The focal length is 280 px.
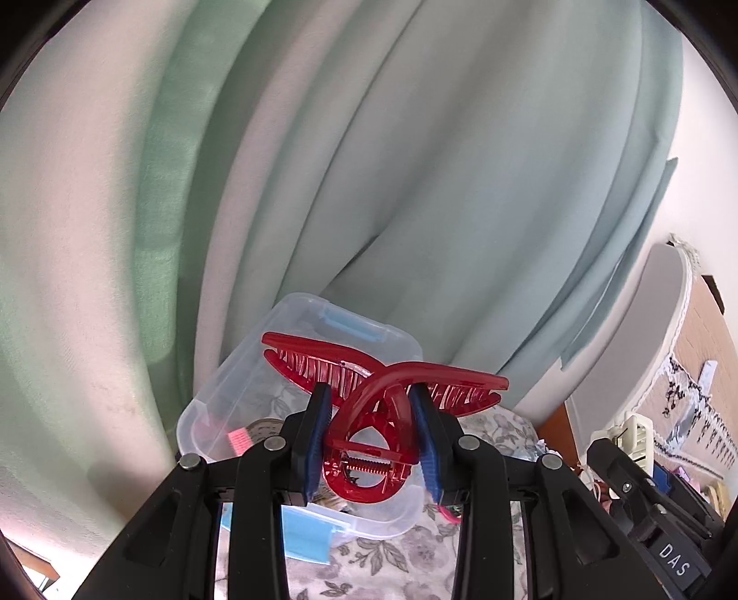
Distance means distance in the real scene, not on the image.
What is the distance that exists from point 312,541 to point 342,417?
6.07 inches

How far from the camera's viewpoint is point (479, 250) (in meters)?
0.429

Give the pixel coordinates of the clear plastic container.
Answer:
(222, 393)

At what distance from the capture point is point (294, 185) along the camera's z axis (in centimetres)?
32.8

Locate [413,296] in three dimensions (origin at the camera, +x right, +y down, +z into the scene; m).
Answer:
(0.082, -0.037, 0.496)

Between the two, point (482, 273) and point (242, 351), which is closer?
point (242, 351)

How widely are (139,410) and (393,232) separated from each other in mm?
421

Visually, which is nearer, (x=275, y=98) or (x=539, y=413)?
(x=275, y=98)

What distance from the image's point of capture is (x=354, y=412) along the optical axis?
0.100 m

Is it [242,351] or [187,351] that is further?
[187,351]

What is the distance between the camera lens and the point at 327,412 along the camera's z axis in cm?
10.3

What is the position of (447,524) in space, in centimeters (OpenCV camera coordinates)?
(11.8, 30.2, 32.1)

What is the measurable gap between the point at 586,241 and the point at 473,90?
0.313 meters

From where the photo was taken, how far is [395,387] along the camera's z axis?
10.6cm

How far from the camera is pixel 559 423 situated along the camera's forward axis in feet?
1.684

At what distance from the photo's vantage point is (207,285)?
0.949 feet

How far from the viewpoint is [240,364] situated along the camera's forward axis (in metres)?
0.268

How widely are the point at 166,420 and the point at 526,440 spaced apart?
769 mm
